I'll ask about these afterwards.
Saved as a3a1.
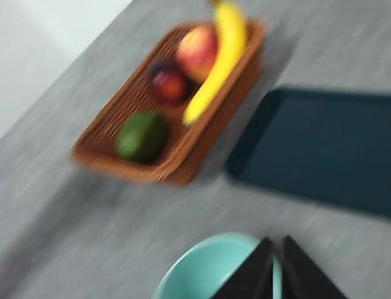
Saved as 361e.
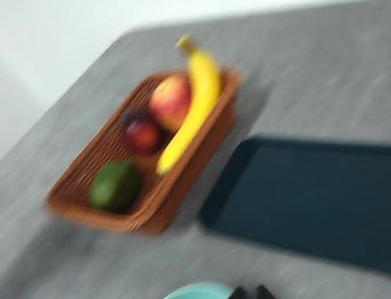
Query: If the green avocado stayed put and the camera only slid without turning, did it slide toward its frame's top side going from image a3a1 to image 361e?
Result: yes
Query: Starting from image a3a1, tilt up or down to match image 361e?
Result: up
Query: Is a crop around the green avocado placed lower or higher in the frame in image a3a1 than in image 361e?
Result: higher
